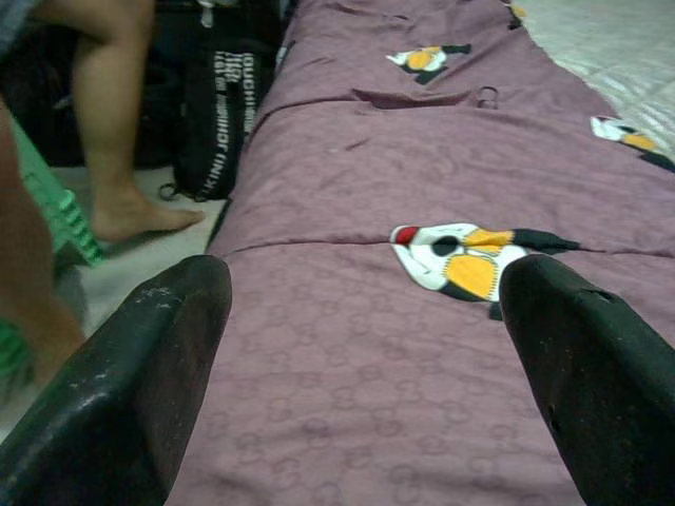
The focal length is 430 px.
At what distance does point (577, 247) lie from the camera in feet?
1.05

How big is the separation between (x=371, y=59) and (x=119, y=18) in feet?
1.25

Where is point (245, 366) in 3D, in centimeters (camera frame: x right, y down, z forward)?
(-5.6, 6.6, 24.6)

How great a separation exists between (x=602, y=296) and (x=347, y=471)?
0.539ft

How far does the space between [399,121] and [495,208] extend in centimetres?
17.6

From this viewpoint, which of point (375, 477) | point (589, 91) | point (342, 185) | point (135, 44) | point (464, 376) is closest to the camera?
point (375, 477)

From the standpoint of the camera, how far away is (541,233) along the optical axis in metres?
0.33

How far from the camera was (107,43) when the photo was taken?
0.65m

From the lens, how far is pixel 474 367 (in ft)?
0.79

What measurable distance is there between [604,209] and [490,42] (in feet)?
1.49

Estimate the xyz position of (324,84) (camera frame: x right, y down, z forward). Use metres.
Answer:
(-0.024, -0.219, 0.559)

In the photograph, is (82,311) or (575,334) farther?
(82,311)

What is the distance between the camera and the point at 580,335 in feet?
0.23

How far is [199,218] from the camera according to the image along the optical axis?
98.0 centimetres

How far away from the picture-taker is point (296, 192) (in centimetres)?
37.7

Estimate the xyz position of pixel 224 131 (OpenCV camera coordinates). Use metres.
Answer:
(-0.275, -0.282, 0.994)

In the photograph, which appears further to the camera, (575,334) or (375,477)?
(375,477)

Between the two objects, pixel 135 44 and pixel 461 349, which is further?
pixel 135 44

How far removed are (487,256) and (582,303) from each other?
249 millimetres

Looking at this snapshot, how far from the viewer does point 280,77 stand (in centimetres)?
65.9

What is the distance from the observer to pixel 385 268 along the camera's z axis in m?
0.30

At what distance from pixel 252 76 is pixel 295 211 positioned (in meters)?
0.76

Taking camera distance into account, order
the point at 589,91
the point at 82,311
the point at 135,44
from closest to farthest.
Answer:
the point at 589,91 → the point at 135,44 → the point at 82,311
